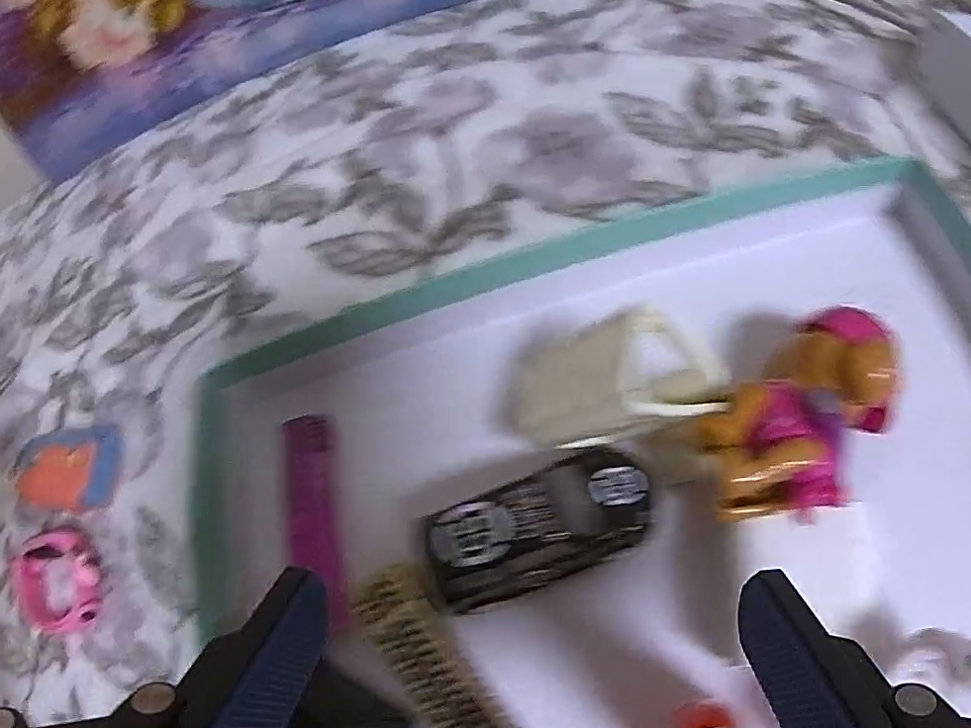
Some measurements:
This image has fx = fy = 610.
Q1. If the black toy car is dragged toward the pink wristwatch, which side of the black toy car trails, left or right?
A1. right

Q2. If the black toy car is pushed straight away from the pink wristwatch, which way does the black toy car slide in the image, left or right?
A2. right

